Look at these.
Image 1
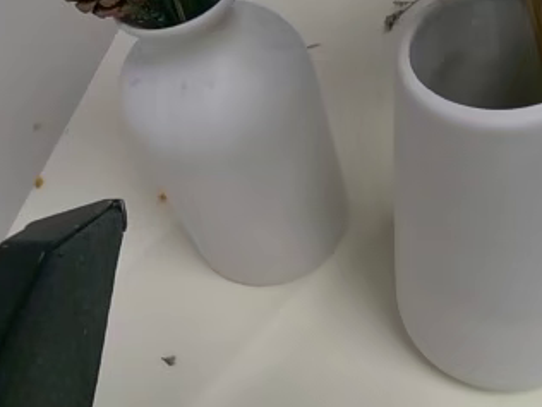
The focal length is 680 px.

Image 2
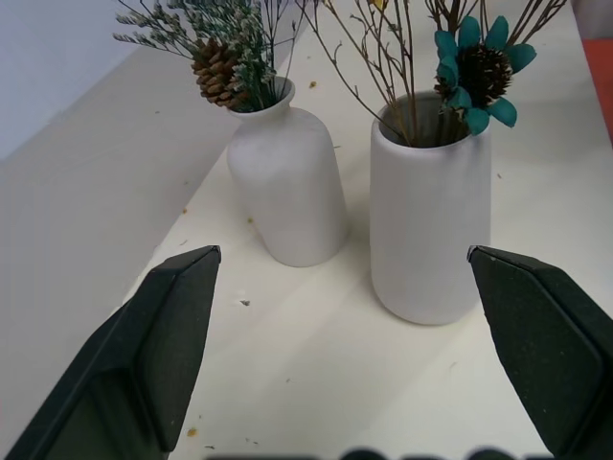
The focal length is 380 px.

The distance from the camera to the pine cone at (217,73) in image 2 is 8 inches.
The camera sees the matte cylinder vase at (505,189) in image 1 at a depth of 7 inches.
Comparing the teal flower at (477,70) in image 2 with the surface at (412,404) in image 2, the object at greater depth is the surface at (412,404) in image 2.
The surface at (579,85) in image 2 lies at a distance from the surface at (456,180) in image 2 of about 13 inches.
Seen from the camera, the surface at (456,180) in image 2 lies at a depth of 7 inches.
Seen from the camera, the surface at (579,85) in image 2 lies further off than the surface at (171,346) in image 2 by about 13 inches.
